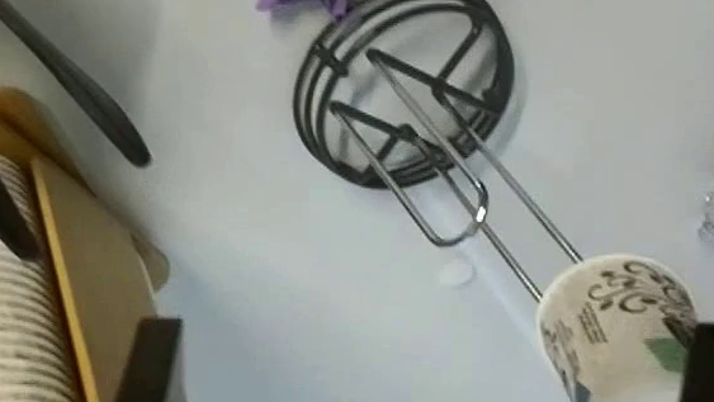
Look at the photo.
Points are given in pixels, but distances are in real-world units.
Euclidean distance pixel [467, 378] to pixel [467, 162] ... 30.1 cm
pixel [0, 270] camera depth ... 48.2 cm
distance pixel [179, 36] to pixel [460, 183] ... 29.0 cm
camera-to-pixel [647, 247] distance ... 95.6 cm
